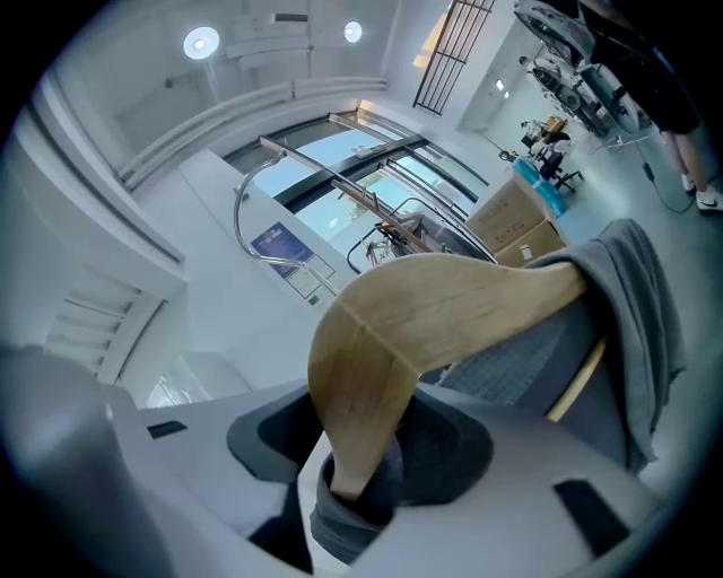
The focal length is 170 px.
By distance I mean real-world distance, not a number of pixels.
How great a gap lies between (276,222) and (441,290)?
1521 millimetres

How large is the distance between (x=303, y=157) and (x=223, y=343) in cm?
245.4

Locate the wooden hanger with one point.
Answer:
(441, 311)

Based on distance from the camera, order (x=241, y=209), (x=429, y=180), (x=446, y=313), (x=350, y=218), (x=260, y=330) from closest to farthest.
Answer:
(x=446, y=313), (x=260, y=330), (x=241, y=209), (x=350, y=218), (x=429, y=180)

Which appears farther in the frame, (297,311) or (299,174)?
(299,174)

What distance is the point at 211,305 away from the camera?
3.248 ft

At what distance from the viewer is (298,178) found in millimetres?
1992

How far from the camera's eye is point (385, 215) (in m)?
0.78

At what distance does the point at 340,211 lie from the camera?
190.0 centimetres

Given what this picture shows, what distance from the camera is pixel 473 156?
8.299 feet

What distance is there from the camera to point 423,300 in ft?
0.20

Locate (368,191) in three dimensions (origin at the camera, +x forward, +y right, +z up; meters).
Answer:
(2.017, 0.095, 1.288)

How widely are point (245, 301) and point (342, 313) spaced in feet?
4.14

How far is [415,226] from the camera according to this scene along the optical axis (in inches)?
50.01

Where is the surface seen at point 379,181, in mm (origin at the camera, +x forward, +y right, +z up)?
(2133, 245, 1534)

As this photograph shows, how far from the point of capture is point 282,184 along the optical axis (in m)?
1.93

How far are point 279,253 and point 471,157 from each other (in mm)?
3958

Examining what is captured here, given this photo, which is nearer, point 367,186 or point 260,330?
point 260,330
